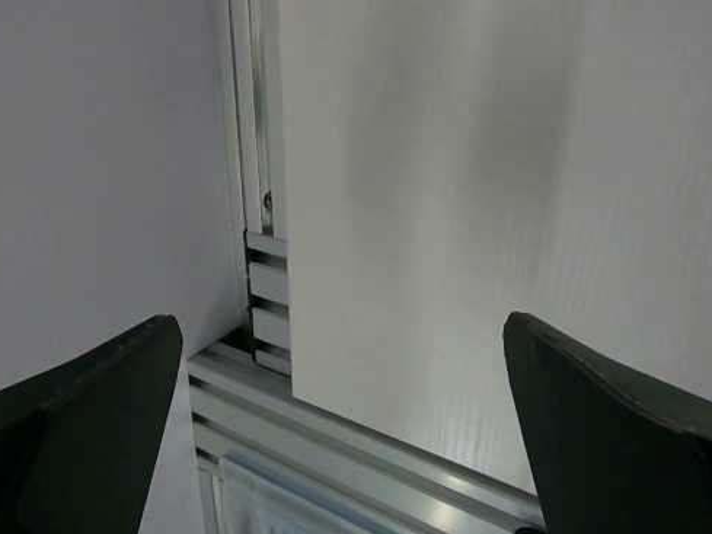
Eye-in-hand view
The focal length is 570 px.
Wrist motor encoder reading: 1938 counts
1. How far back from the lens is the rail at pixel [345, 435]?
30.5cm
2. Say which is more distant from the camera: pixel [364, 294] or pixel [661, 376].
pixel [364, 294]
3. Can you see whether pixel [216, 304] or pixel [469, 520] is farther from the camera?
pixel [216, 304]
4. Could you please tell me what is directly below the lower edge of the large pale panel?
Silvery metal rails.
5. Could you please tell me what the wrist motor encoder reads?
1938 counts.
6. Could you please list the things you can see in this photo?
I can see two dark gripper fingers, a large pale panel, a plain pale surface on the left, silvery metal rails and a bluish-white translucent item at the bottom.
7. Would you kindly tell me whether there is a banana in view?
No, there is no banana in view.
